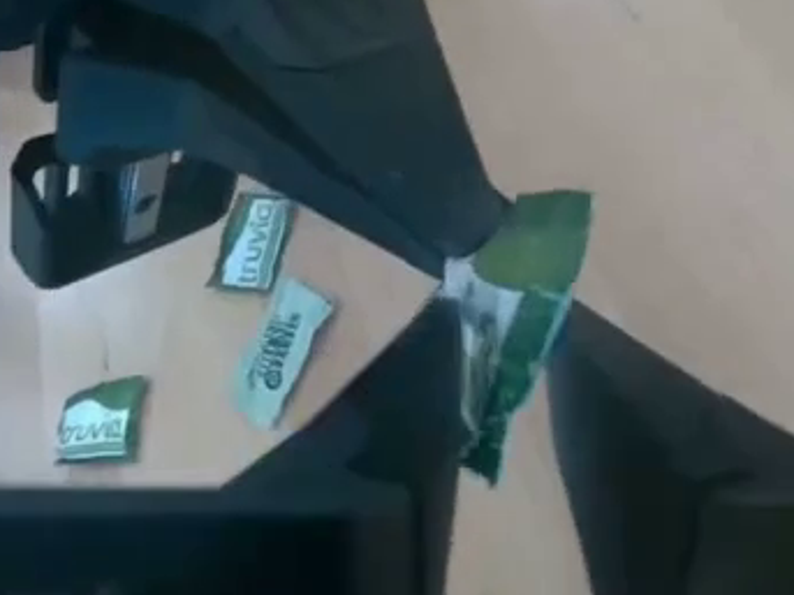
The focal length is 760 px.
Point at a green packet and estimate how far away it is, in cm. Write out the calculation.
Position in the image: (524, 295)
Edges: (456, 312), (553, 341)
Size in the image = √((553 − 456)² + (341 − 312)²) = 101 px
Physical size ≈ 1.3 cm
Depth = focal length × physical size ÷ size in the image = 760 × 1.3 ÷ 101 = 9.8 cm
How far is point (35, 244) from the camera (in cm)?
17.3
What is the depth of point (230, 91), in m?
0.130
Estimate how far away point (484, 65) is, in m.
0.341
